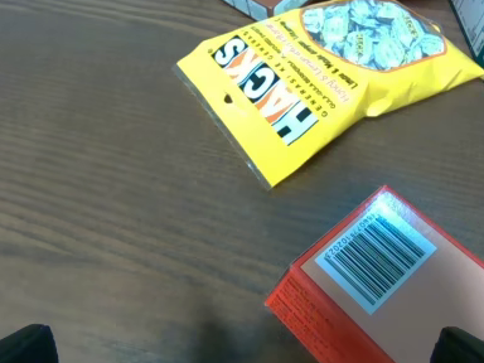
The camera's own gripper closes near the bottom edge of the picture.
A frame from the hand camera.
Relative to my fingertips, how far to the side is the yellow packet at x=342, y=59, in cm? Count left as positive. -6.0
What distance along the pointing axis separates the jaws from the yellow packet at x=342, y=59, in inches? 7.2
